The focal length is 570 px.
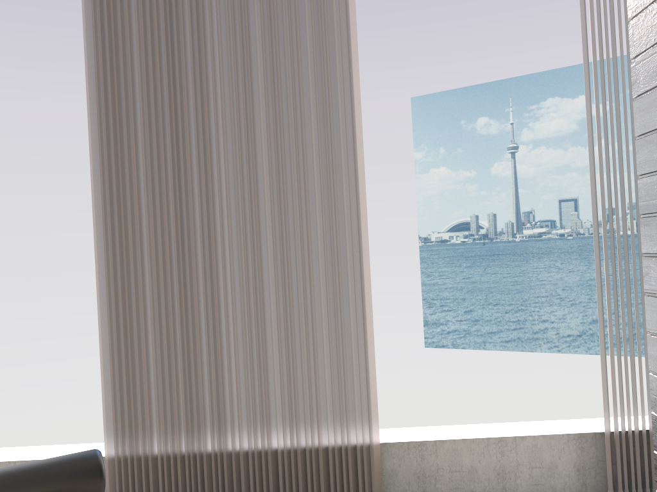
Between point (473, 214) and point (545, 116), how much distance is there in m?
6.28

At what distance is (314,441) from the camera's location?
2.31 meters

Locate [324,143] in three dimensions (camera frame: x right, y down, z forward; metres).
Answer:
(-0.01, -0.42, 2.35)

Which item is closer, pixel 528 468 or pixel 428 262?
pixel 528 468

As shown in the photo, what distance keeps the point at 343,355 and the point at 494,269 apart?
1187 inches

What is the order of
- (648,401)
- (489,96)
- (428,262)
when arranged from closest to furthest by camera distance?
(648,401), (489,96), (428,262)

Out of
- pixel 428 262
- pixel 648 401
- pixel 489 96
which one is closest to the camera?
pixel 648 401

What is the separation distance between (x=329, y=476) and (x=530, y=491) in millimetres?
844

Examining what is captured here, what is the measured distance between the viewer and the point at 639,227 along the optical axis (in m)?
2.30

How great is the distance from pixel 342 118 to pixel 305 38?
0.37m

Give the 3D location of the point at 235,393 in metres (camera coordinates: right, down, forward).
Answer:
(-0.38, 0.61, 2.34)

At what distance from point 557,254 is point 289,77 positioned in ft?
97.3

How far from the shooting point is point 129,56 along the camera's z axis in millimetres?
2333

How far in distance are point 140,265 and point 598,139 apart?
193cm

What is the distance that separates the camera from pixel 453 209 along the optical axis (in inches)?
1267

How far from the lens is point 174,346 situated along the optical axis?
2321 millimetres

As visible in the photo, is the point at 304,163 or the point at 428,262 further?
the point at 428,262

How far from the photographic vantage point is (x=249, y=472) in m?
2.31

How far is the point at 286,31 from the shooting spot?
2328mm

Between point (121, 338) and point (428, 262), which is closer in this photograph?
point (121, 338)

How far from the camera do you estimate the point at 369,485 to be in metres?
2.32

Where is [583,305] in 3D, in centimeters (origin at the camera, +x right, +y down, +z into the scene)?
(1292, 304, 2882)

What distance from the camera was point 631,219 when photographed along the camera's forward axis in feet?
7.54
